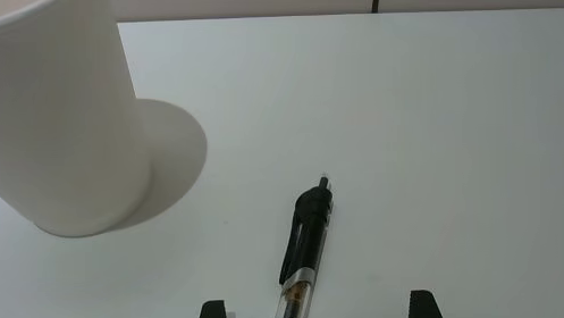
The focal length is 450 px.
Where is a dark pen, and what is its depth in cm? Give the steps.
Location: (313, 207)
Edge pixels: (281, 293), (310, 300)
Apparent size = √((310 − 281)² + (300 − 293)²) = 30 px
Actual size ≈ 1.3 cm
Distance = focal length × actual size ÷ apparent size = 450 × 1.3 ÷ 30 = 19.5 cm
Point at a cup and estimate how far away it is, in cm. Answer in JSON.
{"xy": [43, 123], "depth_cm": 16.6}
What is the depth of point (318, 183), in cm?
24.3
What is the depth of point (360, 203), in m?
0.234
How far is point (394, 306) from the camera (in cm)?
20.1
